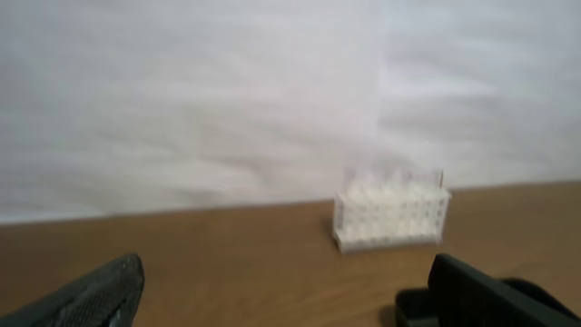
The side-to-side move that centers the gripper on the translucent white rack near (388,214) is one hundred fifty-three millimetres right.
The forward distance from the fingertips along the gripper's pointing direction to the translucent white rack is three hundred eleven millimetres.
